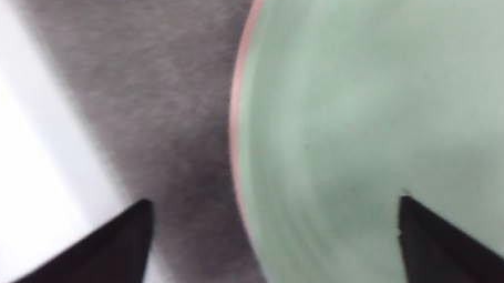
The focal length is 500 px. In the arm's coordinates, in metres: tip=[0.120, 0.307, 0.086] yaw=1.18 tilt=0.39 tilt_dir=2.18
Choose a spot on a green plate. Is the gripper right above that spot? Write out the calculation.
Green plate: at (430, 54)
Going straight down, the gripper lands at: (249, 177)
Offset right in the image ≈ 0.075 m
Offset up in the image ≈ 0.043 m
Image right, in the arm's axes = (cos(yaw), sin(yaw)) = (cos(1.18), sin(1.18)) = (0.381, 0.925)
Image up, in the arm's axes = (-sin(yaw), cos(yaw)) = (-0.925, 0.381)
Move = offset right × image right + offset up × image up = 0.075 × (0.381, 0.925) + 0.043 × (-0.925, 0.381) = (-0.011, 0.086) m
New position = tip + move = (0.120, 0.307) + (-0.011, 0.086) = (0.109, 0.393) m
Length of the move = √((-0.011)² + 0.086²) = 0.087 m
Lined up (within 0.02 m)? 0.087 ≥ 0.02, so no
